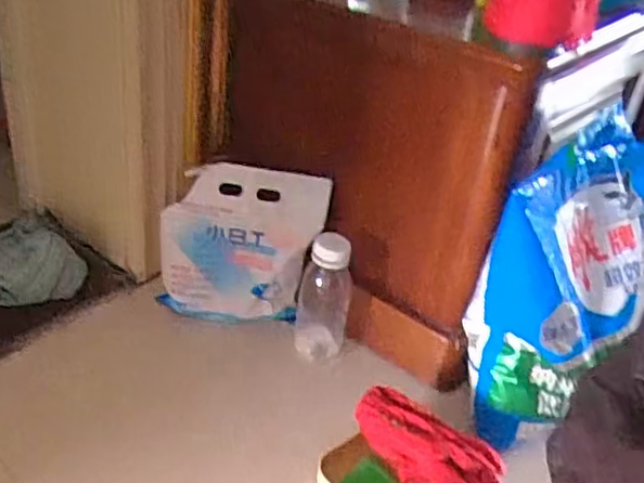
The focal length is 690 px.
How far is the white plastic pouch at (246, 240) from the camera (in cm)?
85.1
